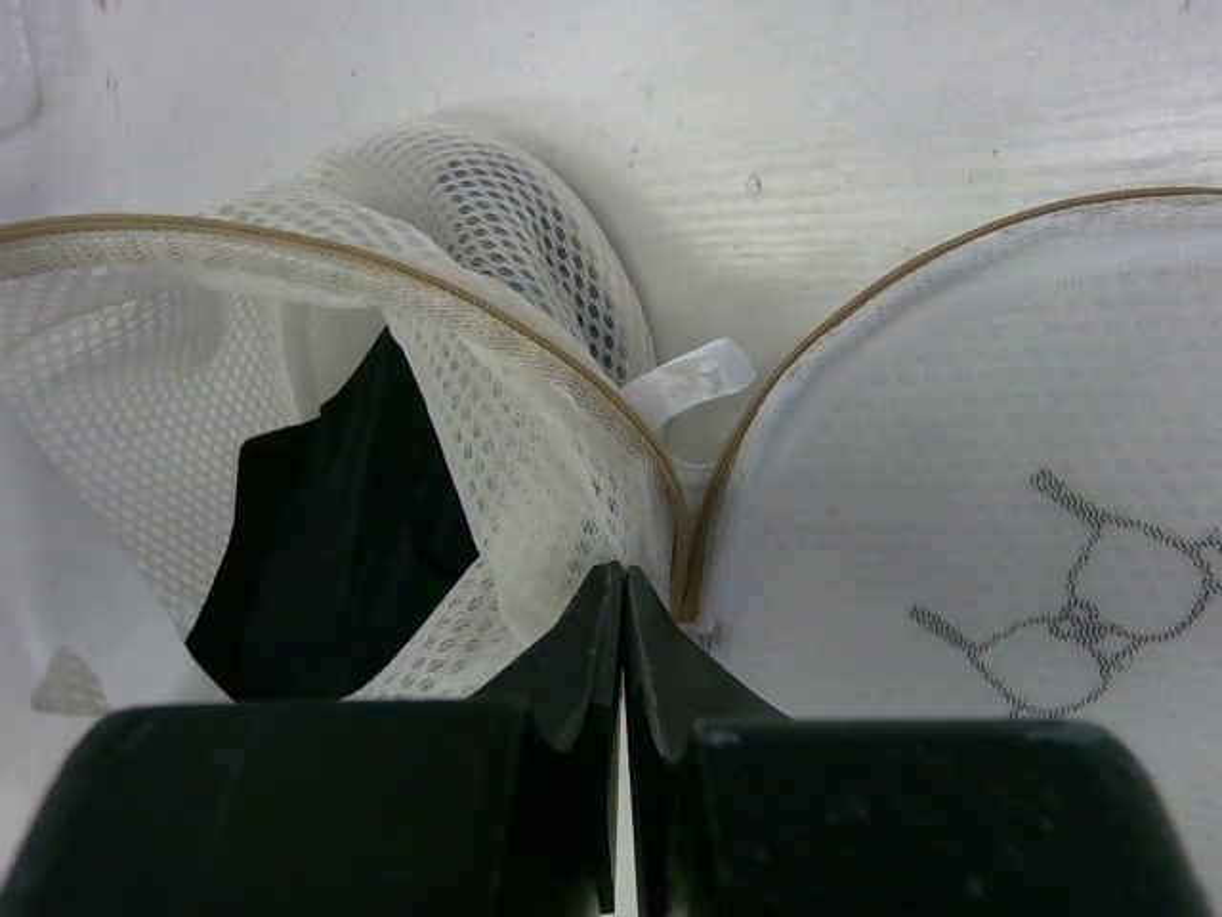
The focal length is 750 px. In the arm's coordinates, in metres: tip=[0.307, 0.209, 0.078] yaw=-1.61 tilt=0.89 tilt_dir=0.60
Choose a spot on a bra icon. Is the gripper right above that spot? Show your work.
Bra icon: at (1079, 616)
Spot straight below the gripper: (619, 560)
Gap right in the image ≈ 0.076 m
Gap up in the image ≈ -0.010 m
Image right, in the arm's axes = (cos(yaw), sin(yaw)) = (cos(-1.61), sin(-1.61)) = (-0.039, -0.999)
Image up, in the arm's axes = (-sin(yaw), cos(yaw)) = (0.999, -0.039)
Move = gap right × image right + gap up × image up = 0.076 × (-0.039, -0.999) + (-0.010) × (0.999, -0.039) = (-0.013, -0.076) m
New position = tip + move = (0.307, 0.209) + (-0.013, -0.076) = (0.294, 0.133) m
Length of the move = √((-0.013)² + (-0.076)²) = 0.077 m
Lined up (within 0.02 m)? 0.077 ≥ 0.02, so no
